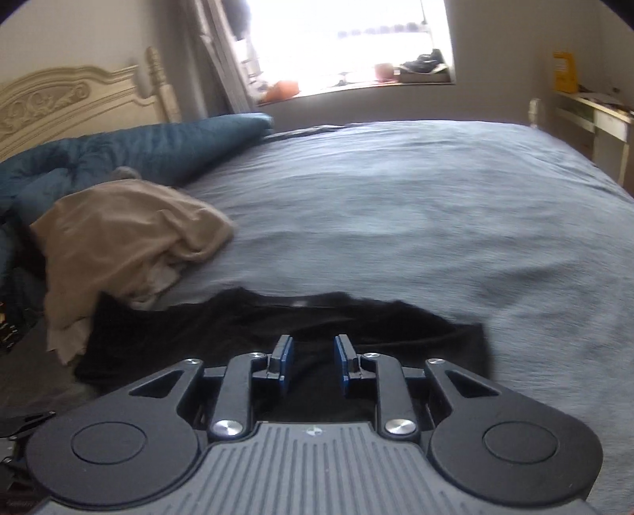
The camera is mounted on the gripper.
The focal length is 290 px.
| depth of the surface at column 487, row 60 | 1210 mm |
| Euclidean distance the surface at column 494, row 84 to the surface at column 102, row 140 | 2081 mm |
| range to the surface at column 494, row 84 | 1293 mm |
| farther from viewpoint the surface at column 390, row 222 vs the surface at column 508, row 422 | the surface at column 390, row 222 |
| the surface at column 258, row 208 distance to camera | 660 mm |
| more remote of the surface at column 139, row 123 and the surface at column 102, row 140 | the surface at column 139, row 123 |
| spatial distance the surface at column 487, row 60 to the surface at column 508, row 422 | 2006 mm |
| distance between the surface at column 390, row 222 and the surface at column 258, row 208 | 314 mm |
